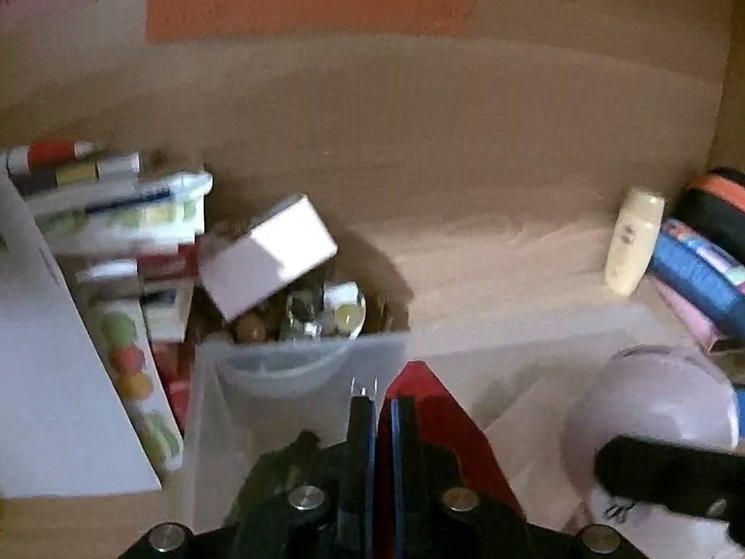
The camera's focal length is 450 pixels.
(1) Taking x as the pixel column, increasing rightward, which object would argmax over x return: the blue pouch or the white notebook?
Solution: the blue pouch
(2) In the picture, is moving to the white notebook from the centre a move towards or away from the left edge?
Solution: towards
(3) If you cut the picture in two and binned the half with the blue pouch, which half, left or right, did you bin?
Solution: right
